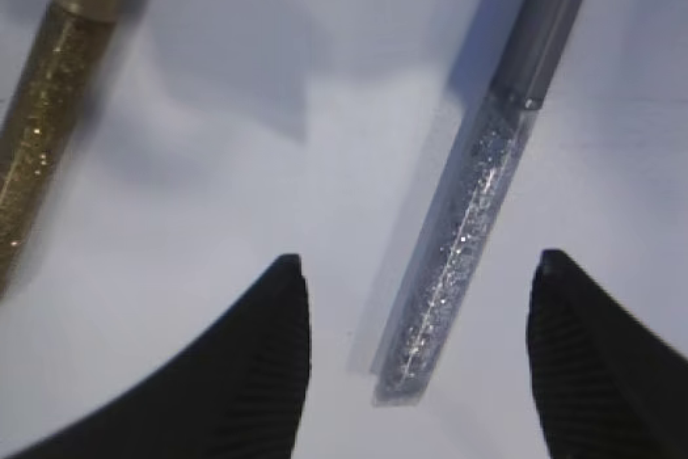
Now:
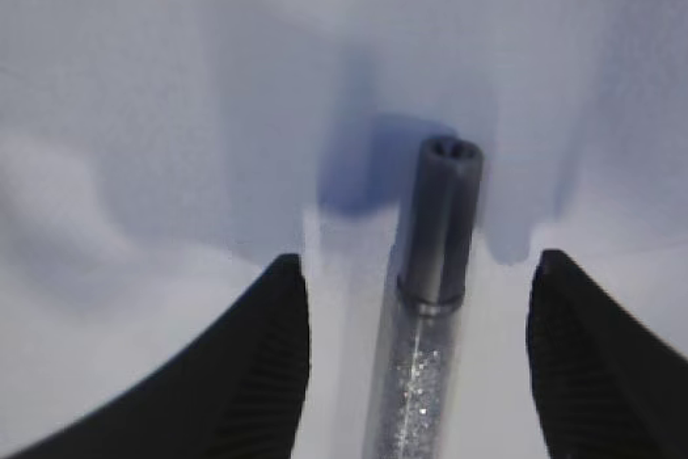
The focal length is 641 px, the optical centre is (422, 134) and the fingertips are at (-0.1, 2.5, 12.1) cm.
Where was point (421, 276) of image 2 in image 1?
[516, 68]
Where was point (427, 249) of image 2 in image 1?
[528, 44]
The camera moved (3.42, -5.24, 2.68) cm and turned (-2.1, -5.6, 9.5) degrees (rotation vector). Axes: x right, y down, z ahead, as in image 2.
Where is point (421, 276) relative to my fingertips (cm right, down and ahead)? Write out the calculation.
Same point in image 1: (516, 68)
Lens distortion: small
Without the rotation = (516, 68) rotated by (2.1, 5.6, -9.5) degrees = (567, 23)
Disparity in y = 23 − 276 = -253 px
Pixels from centre = 23 − 134 = -111 px
Depth = (focal length × move down − pixels from centre × move ahead) / disparity = (641 × (-5.24) − (-111) × 2.68) / (-253) = (-3358.84 − (-297.48)) / (-253) = -3061.36 / (-253) = 12.1 cm
Right of the camera = (x − centre x) × depth / focal length = (421 − 422) × 12.1 / 641 = 0.0 cm
Down from the camera = (y − centre y) × depth / focal length = (276 − 134) × 12.1 / 641 = 2.7 cm
Offset = (right, down, depth) − fingertips = (0.0, 2.7, 12.1) − (-0.1, 2.5, 12.1) = (0.1, 0.2, 0.0) cm
Would the fingertips close on that exact spot? yes
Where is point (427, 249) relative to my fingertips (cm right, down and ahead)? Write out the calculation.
Same point in image 1: (528, 44)
Lens distortion: small
Without the rotation = (528, 44) rotated by (2.1, 5.6, -9.5) degrees = (575, -4)
Disparity in y = -4 − 249 = -253 px
Pixels from centre = -4 − 134 = -138 px
Depth = (focal length × move down − pixels from centre × move ahead) / disparity = (641 × (-5.24) − (-138) × 2.68) / (-253) = (-3358.84 − (-369.84)) / (-253) = -2989 / (-253) = 11.8 cm
Right of the camera = (x − centre x) × depth / focal length = (427 − 422) × 11.8 / 641 = 0.1 cm
Down from the camera = (y − centre y) × depth / focal length = (249 − 134) × 11.8 / 641 = 2.1 cm
Offset = (right, down, depth) − fingertips = (0.1, 2.1, 11.8) − (-0.1, 2.5, 12.1) = (0.2, -0.4, -0.3) cm
Would the fingertips close on that exact spot? yes
